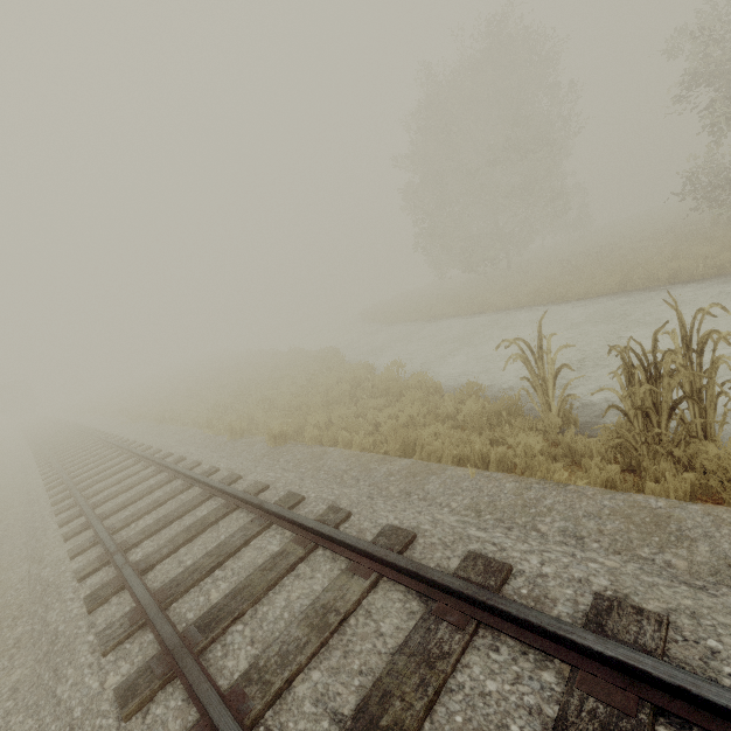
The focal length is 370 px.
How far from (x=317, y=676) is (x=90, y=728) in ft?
6.22

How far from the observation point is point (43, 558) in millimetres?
6216

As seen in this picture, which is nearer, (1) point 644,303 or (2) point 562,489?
(2) point 562,489

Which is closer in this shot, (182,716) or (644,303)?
(182,716)

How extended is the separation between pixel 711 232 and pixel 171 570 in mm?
22927

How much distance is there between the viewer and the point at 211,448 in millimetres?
9453

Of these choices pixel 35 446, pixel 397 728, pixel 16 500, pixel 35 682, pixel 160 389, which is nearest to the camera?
pixel 397 728

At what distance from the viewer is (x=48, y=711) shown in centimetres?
330

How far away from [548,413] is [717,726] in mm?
4540

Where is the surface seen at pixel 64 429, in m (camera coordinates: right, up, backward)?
(-18.26, -3.88, -22.82)

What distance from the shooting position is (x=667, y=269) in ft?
40.5

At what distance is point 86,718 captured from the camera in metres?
3.01

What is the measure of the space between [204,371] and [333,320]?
23246 millimetres

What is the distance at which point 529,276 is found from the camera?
2310 centimetres

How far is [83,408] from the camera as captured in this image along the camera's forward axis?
34.3 m

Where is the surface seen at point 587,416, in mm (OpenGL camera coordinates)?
(3764, -864, -6296)

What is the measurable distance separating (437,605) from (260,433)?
802 cm

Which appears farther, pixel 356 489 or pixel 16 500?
pixel 16 500

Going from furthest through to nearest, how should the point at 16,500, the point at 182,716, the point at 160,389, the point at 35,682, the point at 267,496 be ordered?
the point at 160,389
the point at 16,500
the point at 267,496
the point at 35,682
the point at 182,716

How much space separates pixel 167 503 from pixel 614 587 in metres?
6.68

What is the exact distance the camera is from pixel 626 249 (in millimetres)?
18997

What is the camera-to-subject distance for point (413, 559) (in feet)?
11.3

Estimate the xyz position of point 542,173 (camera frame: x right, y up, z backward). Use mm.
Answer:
(10671, 11567, -22471)
